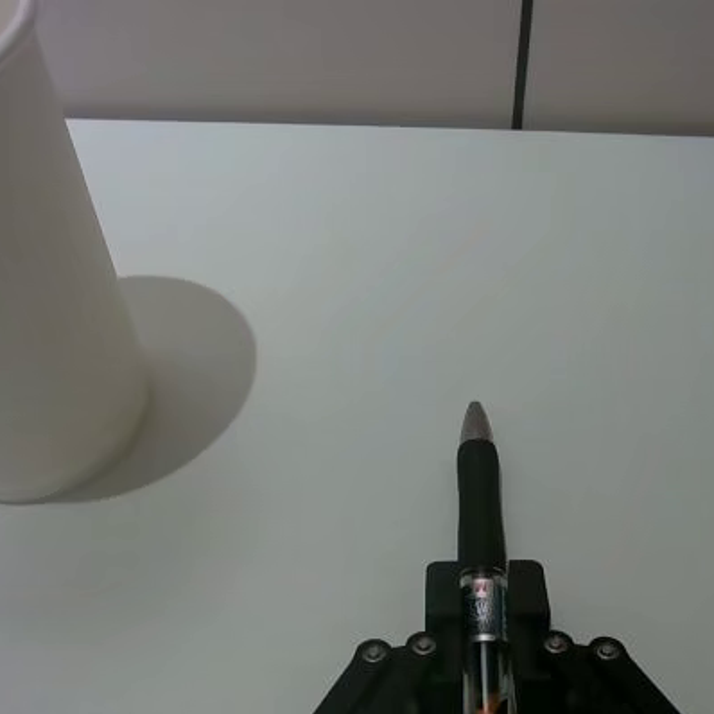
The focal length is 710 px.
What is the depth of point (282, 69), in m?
0.301
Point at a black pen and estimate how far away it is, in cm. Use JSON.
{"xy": [478, 461], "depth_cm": 19.3}
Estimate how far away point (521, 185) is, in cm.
28.5
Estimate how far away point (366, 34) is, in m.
0.289
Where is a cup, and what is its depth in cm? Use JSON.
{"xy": [2, 366], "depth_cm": 15.6}
